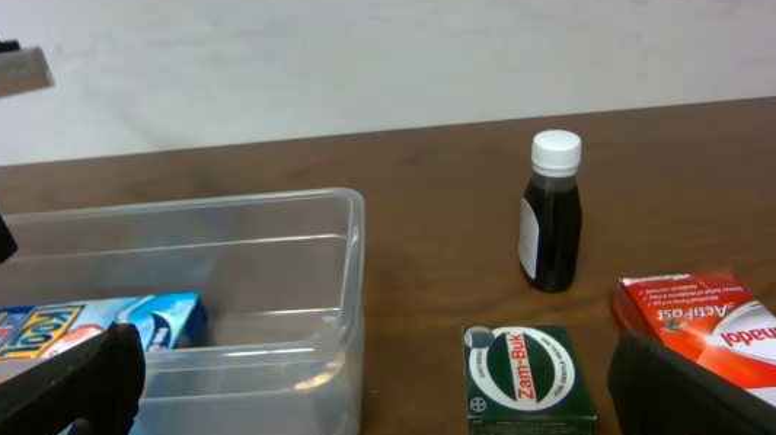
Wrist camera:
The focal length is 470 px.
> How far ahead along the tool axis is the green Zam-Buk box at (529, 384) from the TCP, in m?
0.113 m
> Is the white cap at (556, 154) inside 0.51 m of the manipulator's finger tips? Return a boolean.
true
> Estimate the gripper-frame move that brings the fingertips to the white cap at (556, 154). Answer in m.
0.109 m to the right, 0.027 m down, 0.199 m forward
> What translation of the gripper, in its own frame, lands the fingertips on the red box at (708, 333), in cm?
17.9 cm to the right, 10.3 cm down, 12.8 cm forward
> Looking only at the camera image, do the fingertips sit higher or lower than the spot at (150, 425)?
higher
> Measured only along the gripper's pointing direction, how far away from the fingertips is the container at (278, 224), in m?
0.200 m
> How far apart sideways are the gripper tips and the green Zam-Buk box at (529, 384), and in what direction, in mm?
80 mm to the right
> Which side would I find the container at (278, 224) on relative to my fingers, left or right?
left
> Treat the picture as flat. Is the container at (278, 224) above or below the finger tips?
above
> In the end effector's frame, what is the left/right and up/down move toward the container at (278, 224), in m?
0.064 m to the left, 0.076 m down
